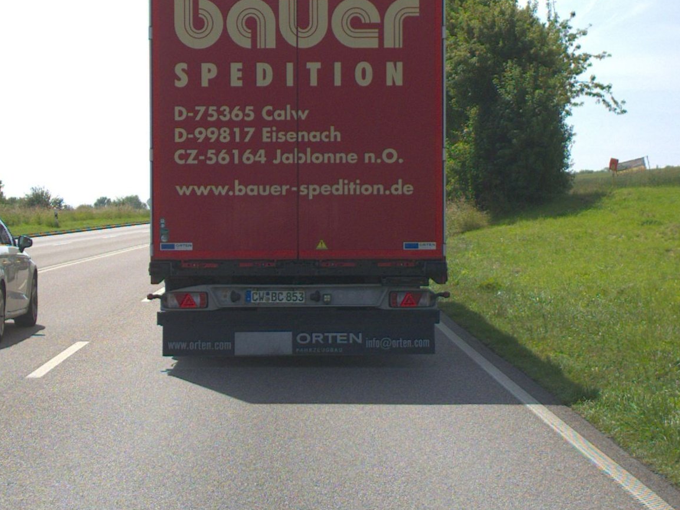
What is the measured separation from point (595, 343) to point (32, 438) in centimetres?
852

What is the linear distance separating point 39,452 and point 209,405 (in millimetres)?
2751

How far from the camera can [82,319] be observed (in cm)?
2418

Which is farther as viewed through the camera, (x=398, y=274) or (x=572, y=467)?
(x=398, y=274)

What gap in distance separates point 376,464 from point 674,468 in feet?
5.41

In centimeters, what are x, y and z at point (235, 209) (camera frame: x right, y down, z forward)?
(-87, -37, 1694)

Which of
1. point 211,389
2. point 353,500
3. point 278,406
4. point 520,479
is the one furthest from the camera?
point 211,389

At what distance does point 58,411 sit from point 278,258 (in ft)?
11.1

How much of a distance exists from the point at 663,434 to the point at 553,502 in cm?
258

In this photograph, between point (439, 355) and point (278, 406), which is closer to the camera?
point (278, 406)

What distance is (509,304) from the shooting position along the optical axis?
26634mm

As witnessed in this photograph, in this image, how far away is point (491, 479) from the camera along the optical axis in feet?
35.5

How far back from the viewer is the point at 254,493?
1025 cm

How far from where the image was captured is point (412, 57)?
16.9m

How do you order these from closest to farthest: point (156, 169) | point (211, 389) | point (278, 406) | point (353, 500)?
point (353, 500) → point (278, 406) → point (211, 389) → point (156, 169)

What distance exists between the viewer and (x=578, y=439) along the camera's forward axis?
12.6 metres

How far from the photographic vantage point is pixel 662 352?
1902 centimetres

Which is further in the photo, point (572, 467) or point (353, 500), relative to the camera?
point (572, 467)

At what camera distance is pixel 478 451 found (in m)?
12.1

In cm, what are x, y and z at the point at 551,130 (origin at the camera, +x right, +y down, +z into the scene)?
(648, -382, 6239)

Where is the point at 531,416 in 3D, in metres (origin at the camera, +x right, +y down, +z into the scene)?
(1.30, 1.09, 13.81)

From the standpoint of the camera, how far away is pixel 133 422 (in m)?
13.2

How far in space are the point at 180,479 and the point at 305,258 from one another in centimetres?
642
